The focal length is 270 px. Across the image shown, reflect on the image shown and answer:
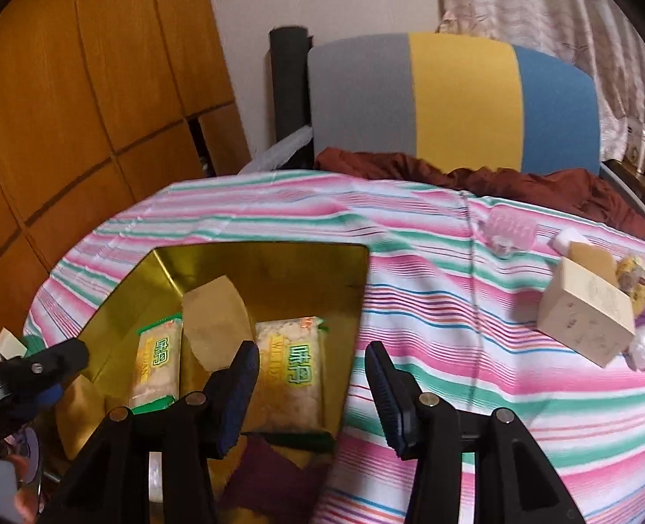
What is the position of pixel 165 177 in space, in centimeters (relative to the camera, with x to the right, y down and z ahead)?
(-59.8, -33.1, 87.1)

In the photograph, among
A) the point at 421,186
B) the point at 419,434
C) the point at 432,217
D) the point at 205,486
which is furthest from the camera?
the point at 421,186

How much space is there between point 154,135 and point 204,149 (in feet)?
0.907

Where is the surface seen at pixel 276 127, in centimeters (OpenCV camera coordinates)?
(-19.5, -58.5, 105.6)

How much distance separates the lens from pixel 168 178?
34.90 inches

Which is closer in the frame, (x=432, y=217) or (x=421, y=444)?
(x=421, y=444)

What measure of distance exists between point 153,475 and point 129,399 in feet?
0.252

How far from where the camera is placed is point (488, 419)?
0.066m

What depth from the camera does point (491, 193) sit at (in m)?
0.369

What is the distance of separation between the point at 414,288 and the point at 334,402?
127 millimetres

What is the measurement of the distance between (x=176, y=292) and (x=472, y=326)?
0.344 m

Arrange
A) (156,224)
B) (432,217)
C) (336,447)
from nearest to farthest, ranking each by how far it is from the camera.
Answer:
(336,447) → (432,217) → (156,224)

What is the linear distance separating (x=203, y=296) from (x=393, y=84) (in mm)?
878

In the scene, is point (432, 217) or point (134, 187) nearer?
point (432, 217)

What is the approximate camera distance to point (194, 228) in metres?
0.414

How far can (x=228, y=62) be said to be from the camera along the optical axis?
103.4cm

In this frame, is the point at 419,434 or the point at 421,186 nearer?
the point at 419,434

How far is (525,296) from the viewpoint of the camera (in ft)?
0.696

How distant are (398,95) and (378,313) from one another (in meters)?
0.814

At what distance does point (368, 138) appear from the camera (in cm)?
85.5

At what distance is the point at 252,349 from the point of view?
106 millimetres

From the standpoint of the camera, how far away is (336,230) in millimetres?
332

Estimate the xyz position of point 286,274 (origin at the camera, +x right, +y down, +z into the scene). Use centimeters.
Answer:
(-3.6, 1.2, 26.5)
